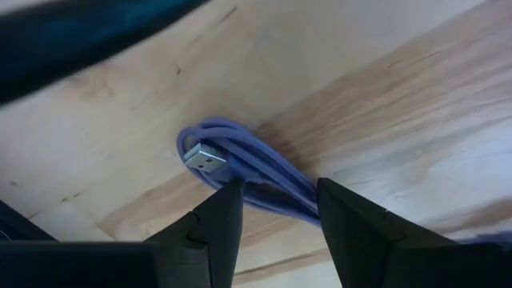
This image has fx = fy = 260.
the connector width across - 0.6 in.
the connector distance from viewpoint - 4.1 in.
